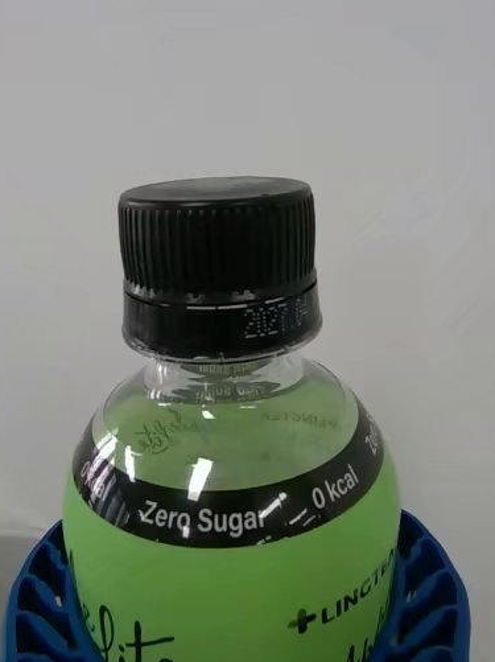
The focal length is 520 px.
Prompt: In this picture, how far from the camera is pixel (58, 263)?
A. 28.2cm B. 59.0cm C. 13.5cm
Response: A. 28.2cm

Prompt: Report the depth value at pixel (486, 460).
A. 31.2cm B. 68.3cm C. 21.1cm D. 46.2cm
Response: C. 21.1cm

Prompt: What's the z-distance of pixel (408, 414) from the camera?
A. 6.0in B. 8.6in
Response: B. 8.6in

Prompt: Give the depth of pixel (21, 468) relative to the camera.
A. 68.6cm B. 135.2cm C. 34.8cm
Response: C. 34.8cm

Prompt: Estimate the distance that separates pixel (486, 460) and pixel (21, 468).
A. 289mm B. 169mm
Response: A. 289mm

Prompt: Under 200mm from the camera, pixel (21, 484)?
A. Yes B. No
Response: B. No

